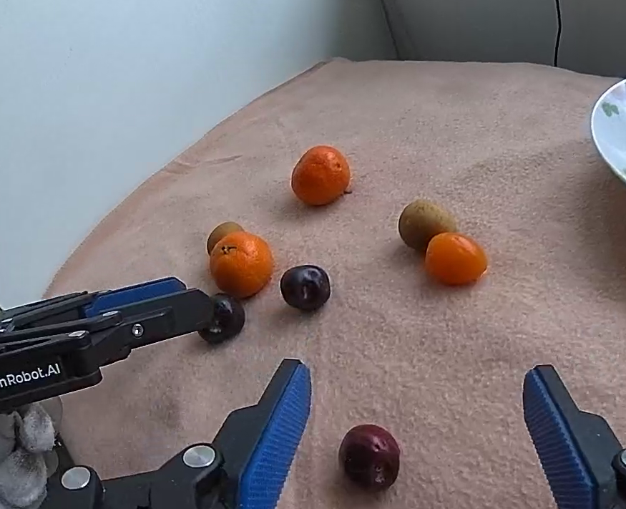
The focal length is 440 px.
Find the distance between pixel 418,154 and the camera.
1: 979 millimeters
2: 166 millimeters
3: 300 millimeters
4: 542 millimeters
3
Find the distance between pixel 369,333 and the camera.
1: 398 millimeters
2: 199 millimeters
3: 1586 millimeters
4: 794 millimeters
2
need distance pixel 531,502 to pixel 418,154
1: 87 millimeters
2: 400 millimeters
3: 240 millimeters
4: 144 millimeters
3
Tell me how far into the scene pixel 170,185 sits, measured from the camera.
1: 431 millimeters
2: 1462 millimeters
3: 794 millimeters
1
